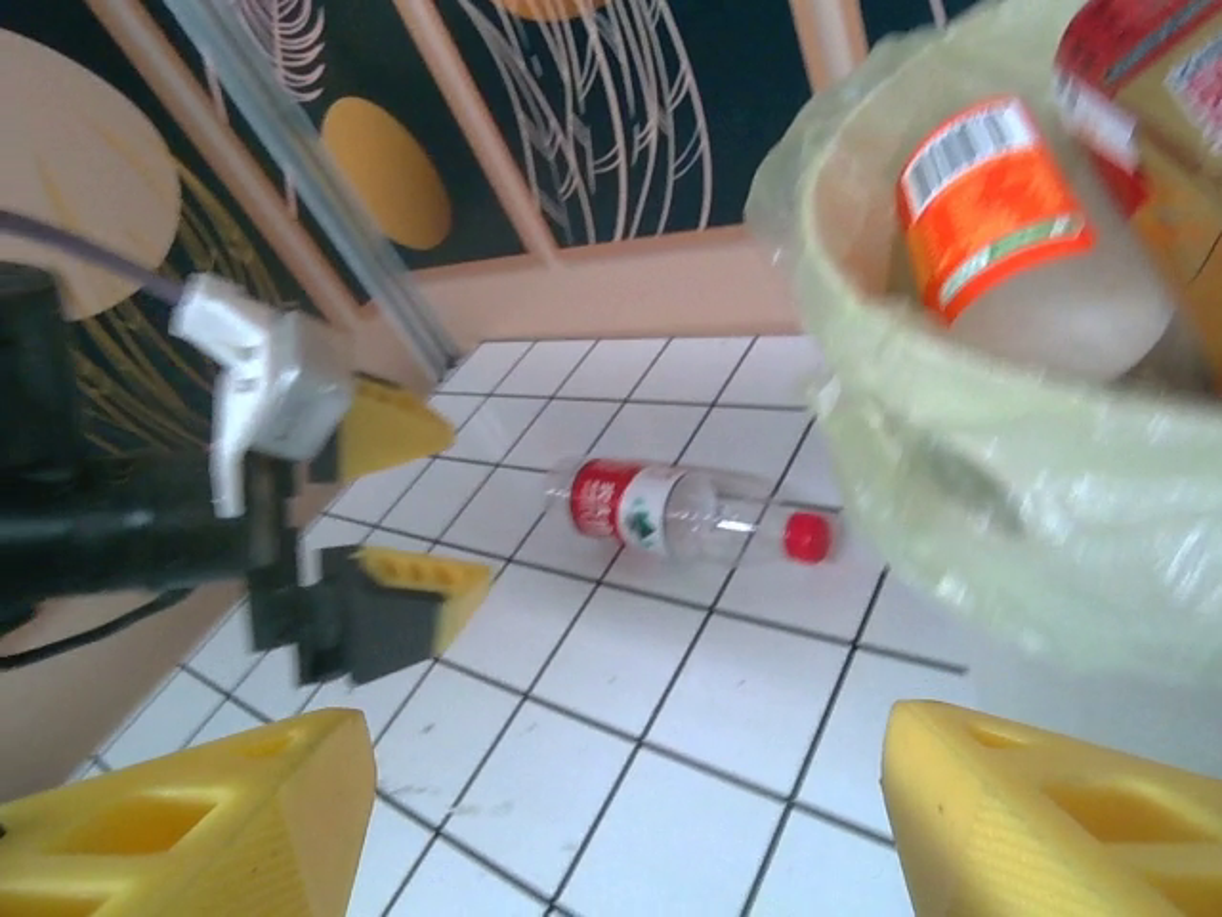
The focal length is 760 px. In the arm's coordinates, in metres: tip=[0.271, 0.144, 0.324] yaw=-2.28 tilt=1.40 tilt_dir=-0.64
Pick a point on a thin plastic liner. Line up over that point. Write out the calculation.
Thin plastic liner: pixel (1054, 505)
Going straight down, the gripper lands: below the picture
Gap right in the picture ≈ 0.070 m
Gap up in the picture ≈ 0.049 m
Picture right, in the arm's axes = (cos(yaw), sin(yaw)) = (cos(-2.28), sin(-2.28)) = (-0.651, -0.759)
Picture up, in the arm's axes = (-sin(yaw), cos(yaw)) = (0.759, -0.651)
Move = gap right × picture right + gap up × picture up = 0.070 × (-0.651, -0.759) + 0.049 × (0.759, -0.651) = (-0.008, -0.085) m
Goal = tip + move = (0.271, 0.144) + (-0.008, -0.085) = (0.263, 0.059) m
Length of the move = √((-0.008)² + (-0.085)²) = 0.085 m
Lined up before the move (within 0.02 m)? 0.085 ≥ 0.02, so no
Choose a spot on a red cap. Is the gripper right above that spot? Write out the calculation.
Red cap: pixel (808, 530)
Going straight down, the gripper lands: below the picture
Gap right in the picture ≈ 0.020 m
Gap up in the picture ≈ 0.295 m
Picture right, in the arm's axes = (cos(yaw), sin(yaw)) = (cos(-2.28), sin(-2.28)) = (-0.651, -0.759)
Picture up, in the arm's axes = (-sin(yaw), cos(yaw)) = (0.759, -0.651)
Move = gap right × picture right + gap up × picture up = 0.020 × (-0.651, -0.759) + 0.295 × (0.759, -0.651) = (0.211, -0.207) m
Goal = tip + move = (0.271, 0.144) + (0.211, -0.207) = (0.482, -0.063) m
Length of the move = √(0.211² + (-0.207)²) = 0.296 m
Lined up (within 0.02 m)? 0.296 ≥ 0.02, so no
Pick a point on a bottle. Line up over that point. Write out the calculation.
Bottle: pixel (669, 511)
Going straight down, the gripper lands: below the picture
Gap right in the picture ≈ -0.064 m
Gap up in the picture ≈ 0.338 m
Picture right, in the arm's axes = (cos(yaw), sin(yaw)) = (cos(-2.28), sin(-2.28)) = (-0.651, -0.759)
Picture up, in the arm's axes = (-sin(yaw), cos(yaw)) = (0.759, -0.651)
Move = gap right × picture right + gap up × picture up = -0.064 × (-0.651, -0.759) + 0.338 × (0.759, -0.651) = (0.298, -0.171) m
Goal = tip + move = (0.271, 0.144) + (0.298, -0.171) = (0.569, -0.027) m
Length of the move = √(0.298² + (-0.171)²) = 0.344 m
Lined up before the move (within 0.02 m)? 0.344 ≥ 0.02, so no
